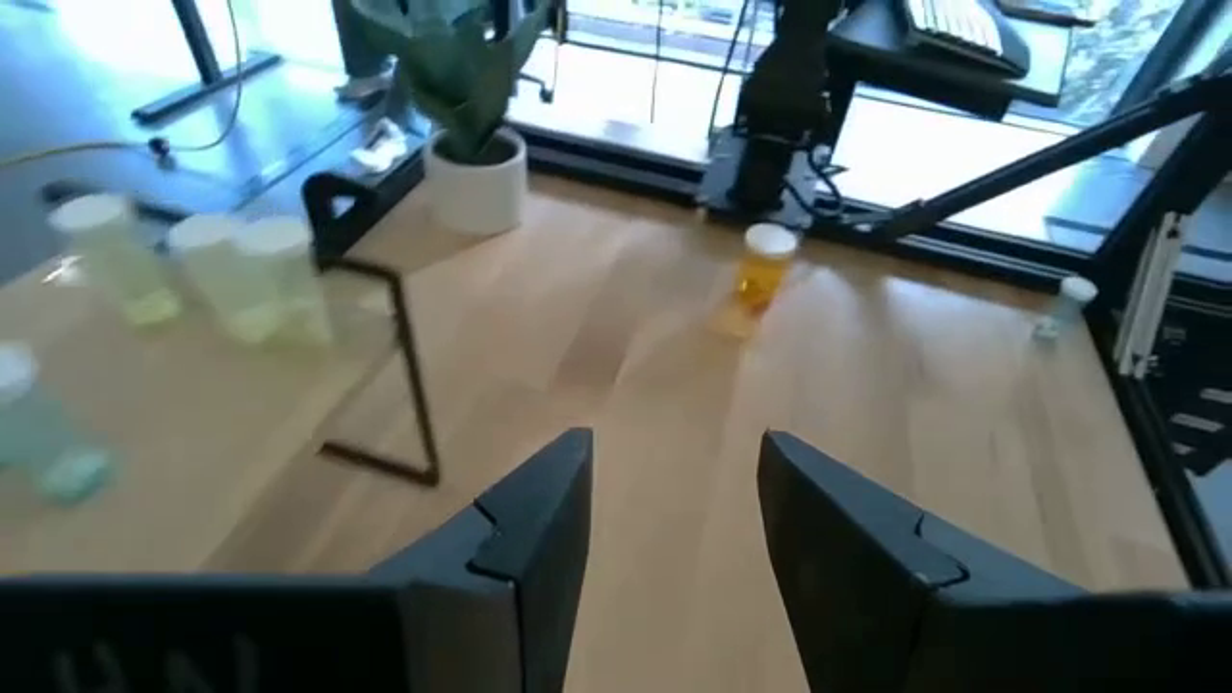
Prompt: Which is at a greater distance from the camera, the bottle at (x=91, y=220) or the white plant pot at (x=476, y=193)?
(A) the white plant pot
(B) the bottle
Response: A

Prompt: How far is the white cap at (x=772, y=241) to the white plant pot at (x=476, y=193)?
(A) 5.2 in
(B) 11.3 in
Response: B

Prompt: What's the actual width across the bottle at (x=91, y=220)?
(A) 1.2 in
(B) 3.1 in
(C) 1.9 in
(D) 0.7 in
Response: A

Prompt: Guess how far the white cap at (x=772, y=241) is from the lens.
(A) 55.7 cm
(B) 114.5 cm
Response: A

